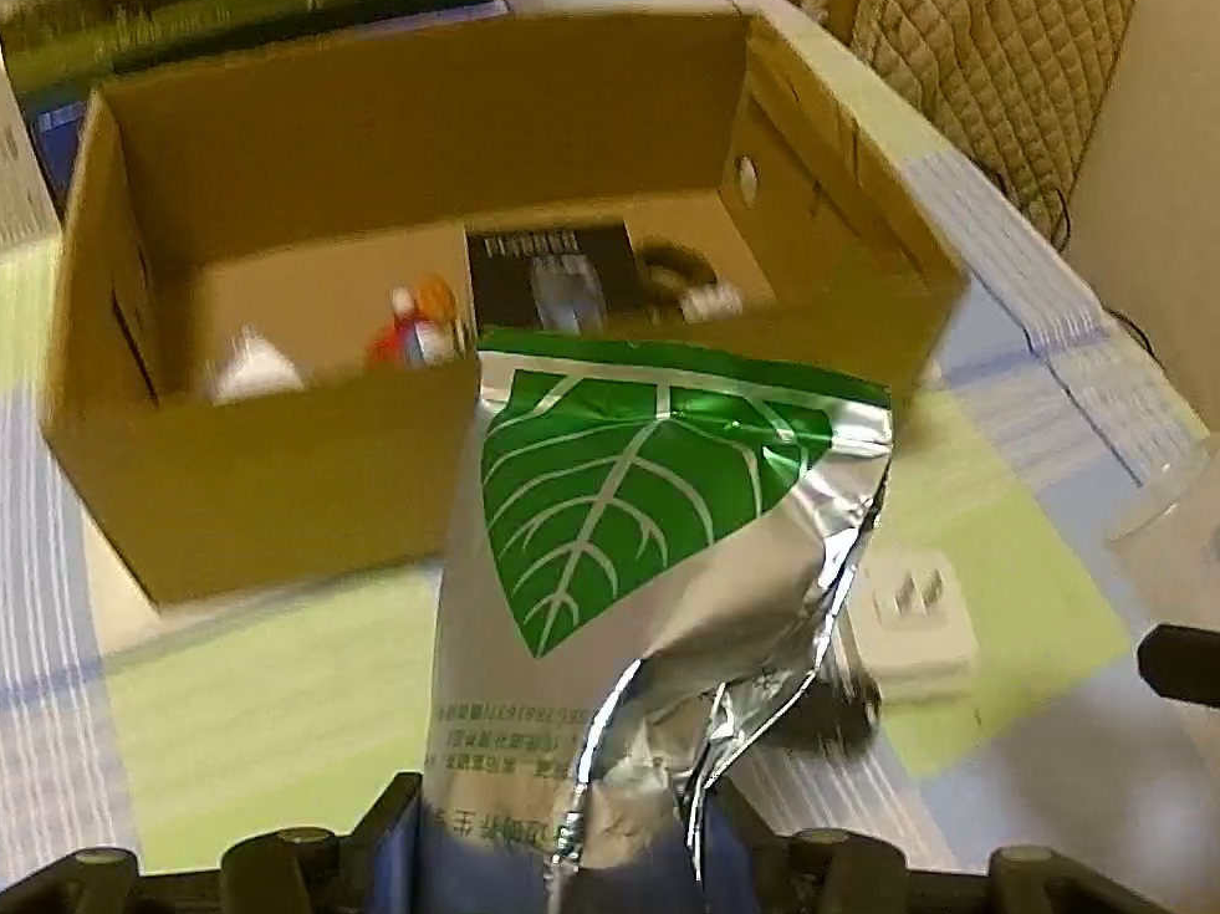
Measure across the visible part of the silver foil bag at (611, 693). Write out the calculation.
True span ≈ 5.1 cm
Edges: (435, 663), (771, 721)
Apparent span = √((771 − 435)² + (721 − 663)²) = 341 px
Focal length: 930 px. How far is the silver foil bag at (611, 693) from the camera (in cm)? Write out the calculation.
Depth = focal length × true span / apparent span = 930 × 5.1 / 341 = 13.9 cm
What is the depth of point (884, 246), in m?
0.366
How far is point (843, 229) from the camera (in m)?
0.394
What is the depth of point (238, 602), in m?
0.377
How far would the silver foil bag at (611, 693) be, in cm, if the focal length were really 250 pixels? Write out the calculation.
Depth = focal length × true span / apparent span = 250 × 5.1 / 341 = 3.7 cm
